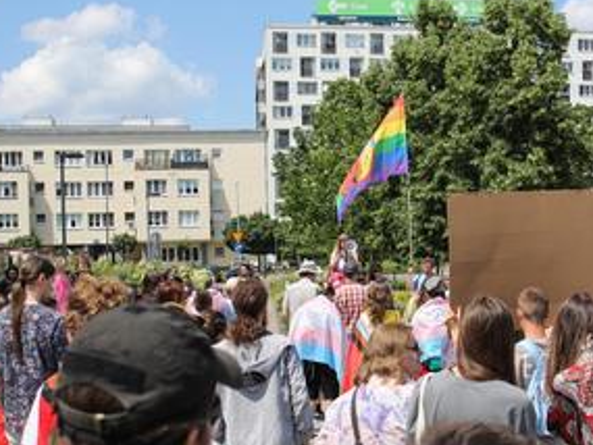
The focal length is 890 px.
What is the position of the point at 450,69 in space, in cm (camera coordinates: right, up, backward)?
(569, 557, -3310)

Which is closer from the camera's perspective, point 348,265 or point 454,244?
point 454,244

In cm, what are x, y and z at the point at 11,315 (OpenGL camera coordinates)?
(-212, -70, -681)

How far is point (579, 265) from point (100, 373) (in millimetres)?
6102

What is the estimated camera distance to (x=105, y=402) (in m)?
1.56

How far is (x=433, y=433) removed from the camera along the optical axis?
205cm

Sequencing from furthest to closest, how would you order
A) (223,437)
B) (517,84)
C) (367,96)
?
(367,96) > (517,84) > (223,437)

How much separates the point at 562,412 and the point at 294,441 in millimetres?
2073

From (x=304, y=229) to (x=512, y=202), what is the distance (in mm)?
36668

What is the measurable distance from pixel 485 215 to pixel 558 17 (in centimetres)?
2878

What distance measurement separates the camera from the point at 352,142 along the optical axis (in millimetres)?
38296

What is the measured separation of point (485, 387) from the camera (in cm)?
390

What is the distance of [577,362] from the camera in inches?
164

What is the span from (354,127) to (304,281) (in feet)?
84.7

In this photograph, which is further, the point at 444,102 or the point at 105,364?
the point at 444,102

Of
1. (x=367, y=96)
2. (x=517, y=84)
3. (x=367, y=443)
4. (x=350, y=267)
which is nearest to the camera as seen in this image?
(x=367, y=443)

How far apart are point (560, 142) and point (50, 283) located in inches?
1102

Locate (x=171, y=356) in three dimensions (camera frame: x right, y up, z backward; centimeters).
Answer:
(-22, -24, -158)

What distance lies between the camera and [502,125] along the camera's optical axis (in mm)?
32266

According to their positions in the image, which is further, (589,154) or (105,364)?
(589,154)

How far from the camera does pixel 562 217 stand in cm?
711

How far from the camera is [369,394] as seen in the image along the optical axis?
4219mm

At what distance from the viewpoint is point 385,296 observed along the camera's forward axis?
9.03m
